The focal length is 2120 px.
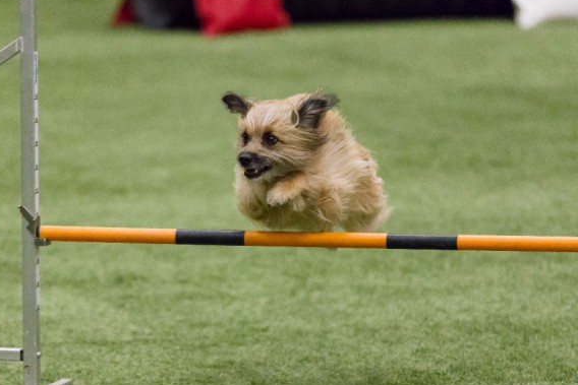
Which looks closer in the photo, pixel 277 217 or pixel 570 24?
pixel 277 217

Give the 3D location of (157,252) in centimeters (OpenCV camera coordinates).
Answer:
(-82, 37, 1321)

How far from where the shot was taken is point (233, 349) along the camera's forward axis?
31.2 ft

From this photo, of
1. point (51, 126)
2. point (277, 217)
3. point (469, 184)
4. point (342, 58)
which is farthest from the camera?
point (342, 58)

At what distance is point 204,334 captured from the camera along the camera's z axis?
9965mm

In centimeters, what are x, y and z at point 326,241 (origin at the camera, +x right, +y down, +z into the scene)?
(13, 17, 728)

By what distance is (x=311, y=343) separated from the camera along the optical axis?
380 inches

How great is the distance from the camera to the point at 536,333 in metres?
9.60

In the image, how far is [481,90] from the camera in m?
19.9

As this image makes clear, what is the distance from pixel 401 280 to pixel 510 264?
2.76 ft

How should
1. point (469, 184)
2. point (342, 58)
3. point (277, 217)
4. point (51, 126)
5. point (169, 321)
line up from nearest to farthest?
point (277, 217) → point (169, 321) → point (469, 184) → point (51, 126) → point (342, 58)

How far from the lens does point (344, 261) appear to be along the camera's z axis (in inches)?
493

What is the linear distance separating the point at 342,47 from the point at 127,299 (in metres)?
12.2

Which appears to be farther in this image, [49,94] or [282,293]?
[49,94]

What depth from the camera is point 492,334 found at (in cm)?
965

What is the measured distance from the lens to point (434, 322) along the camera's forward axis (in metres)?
10.1

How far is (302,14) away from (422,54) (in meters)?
4.63

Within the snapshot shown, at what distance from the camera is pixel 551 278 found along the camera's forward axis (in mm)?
11360

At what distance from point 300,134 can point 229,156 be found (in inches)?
382

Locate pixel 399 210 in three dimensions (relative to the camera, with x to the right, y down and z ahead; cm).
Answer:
(75, 12, 1448)

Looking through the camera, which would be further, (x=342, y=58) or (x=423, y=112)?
(x=342, y=58)

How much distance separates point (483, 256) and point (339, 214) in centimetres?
503

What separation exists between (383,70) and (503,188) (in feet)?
20.6
